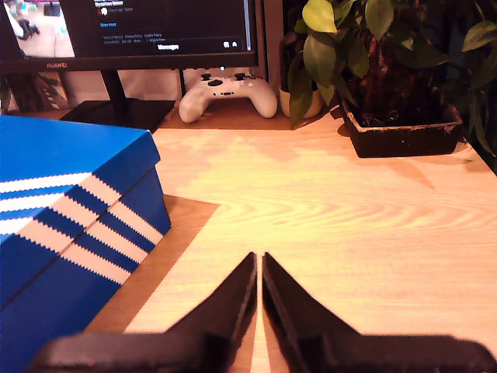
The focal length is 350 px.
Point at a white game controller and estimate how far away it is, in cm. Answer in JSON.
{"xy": [207, 89], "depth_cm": 57.7}
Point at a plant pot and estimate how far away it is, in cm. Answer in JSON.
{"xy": [423, 139], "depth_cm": 42.6}
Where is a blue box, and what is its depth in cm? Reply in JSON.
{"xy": [83, 214], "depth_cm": 25.2}
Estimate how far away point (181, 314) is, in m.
0.286
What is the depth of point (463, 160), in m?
0.429
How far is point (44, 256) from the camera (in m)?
0.227
